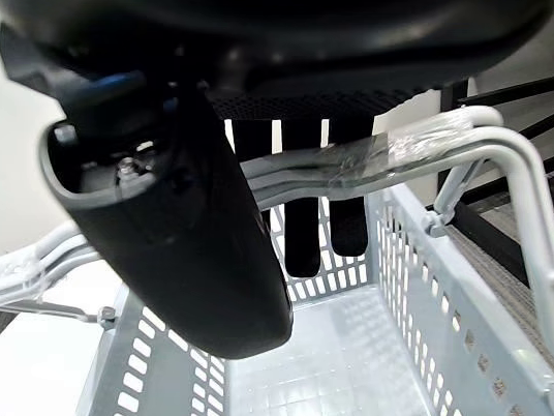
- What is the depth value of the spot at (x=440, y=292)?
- Roughly 22.4 cm.
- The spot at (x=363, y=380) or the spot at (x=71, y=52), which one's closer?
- The spot at (x=71, y=52).
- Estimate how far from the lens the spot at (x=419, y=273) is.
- Roughly 25.7 cm.
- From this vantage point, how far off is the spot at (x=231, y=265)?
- Roughly 6.3 cm.
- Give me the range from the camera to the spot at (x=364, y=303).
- Roughly 41.0 cm.
